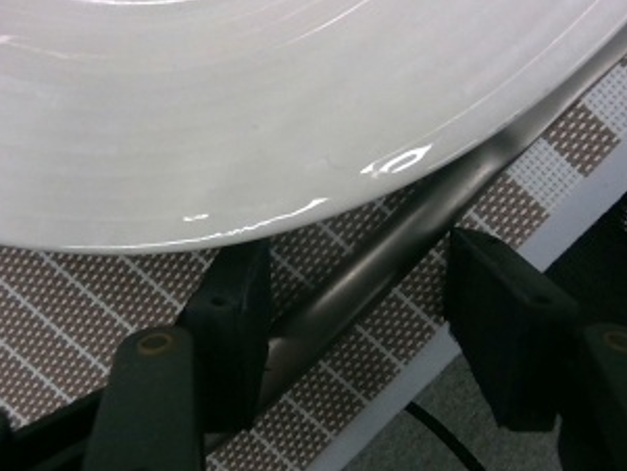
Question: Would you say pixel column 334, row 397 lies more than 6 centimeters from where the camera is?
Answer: yes

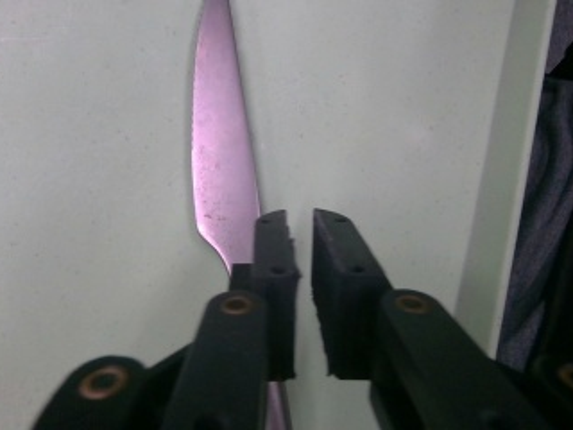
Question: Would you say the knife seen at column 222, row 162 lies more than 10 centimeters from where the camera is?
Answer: yes

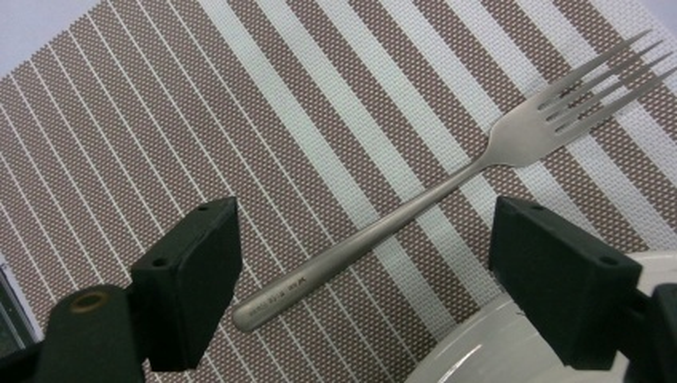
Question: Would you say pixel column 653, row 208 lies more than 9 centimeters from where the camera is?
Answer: yes

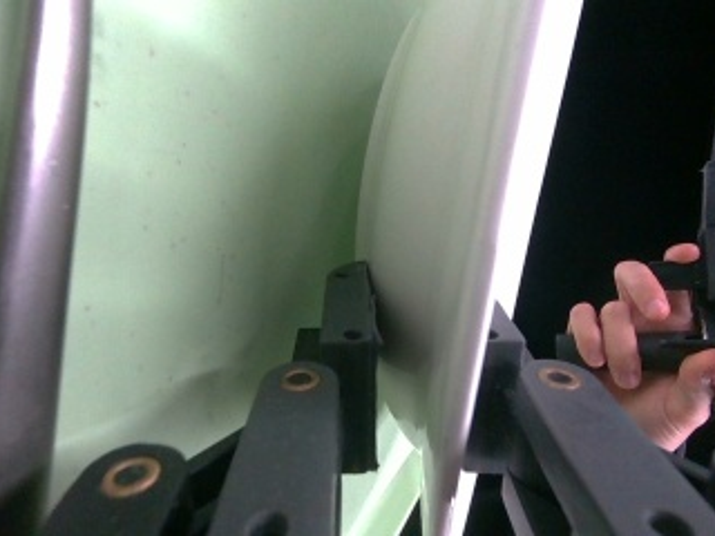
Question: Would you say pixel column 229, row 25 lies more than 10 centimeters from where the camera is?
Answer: no

